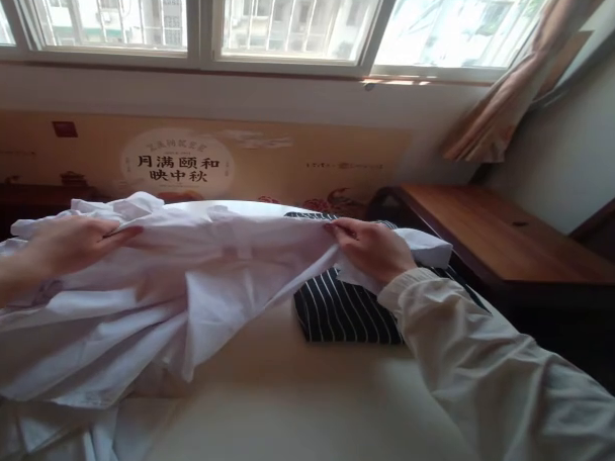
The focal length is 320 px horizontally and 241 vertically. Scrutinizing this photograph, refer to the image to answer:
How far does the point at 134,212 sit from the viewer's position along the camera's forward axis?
518 mm

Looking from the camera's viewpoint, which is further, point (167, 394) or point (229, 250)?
point (229, 250)

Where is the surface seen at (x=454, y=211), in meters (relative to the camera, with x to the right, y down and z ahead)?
(0.551, -0.108, 1.428)

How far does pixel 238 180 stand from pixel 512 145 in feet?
3.979

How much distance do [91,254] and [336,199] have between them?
5.034 ft

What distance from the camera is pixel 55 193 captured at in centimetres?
137.8

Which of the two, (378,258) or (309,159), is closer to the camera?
(378,258)

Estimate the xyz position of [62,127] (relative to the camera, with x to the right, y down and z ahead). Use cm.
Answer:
(-104.9, -58.8, 113.4)

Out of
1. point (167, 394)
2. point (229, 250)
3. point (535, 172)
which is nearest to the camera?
point (167, 394)

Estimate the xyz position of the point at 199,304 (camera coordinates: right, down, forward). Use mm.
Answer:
(-128, 116, 375)

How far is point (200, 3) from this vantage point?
0.974 meters

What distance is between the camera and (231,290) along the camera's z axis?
416 millimetres

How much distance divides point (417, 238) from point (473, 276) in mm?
593

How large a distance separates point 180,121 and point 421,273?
1279 millimetres

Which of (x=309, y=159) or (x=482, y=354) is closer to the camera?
(x=482, y=354)

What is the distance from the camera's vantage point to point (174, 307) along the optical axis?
388 millimetres

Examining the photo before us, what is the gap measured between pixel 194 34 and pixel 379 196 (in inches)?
47.34

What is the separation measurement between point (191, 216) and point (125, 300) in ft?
0.557

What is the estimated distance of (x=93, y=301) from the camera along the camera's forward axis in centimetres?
33.1

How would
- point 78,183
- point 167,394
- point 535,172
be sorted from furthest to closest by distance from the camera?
point 535,172 → point 78,183 → point 167,394

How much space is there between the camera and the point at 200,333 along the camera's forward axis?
0.356 m

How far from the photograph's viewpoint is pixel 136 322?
1.176 feet

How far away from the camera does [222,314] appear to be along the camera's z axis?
1.267 feet
